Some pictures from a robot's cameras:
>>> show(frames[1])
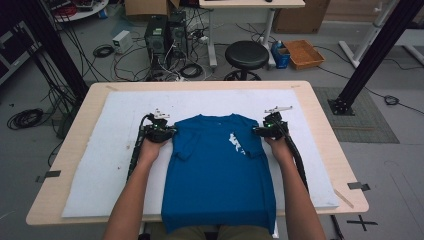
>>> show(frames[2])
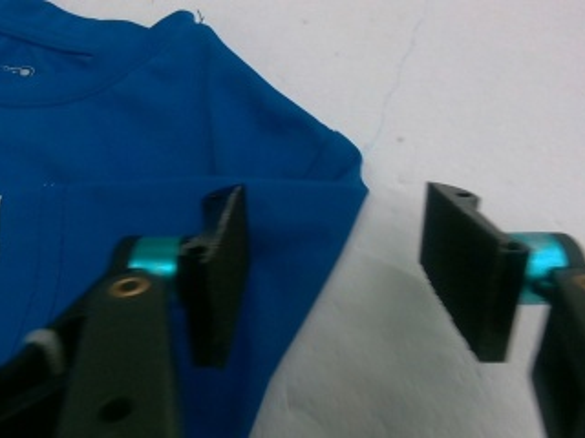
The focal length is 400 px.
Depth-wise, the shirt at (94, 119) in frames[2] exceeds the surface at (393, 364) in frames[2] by 3.5cm.
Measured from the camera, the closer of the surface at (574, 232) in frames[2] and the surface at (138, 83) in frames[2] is the surface at (574, 232) in frames[2].
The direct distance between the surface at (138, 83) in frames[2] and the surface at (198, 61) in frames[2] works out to 2.2cm.
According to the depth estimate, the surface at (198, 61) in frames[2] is 13.9cm from the camera.
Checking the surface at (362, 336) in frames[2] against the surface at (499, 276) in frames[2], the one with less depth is the surface at (499, 276) in frames[2].
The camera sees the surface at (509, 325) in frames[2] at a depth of 7.3cm.
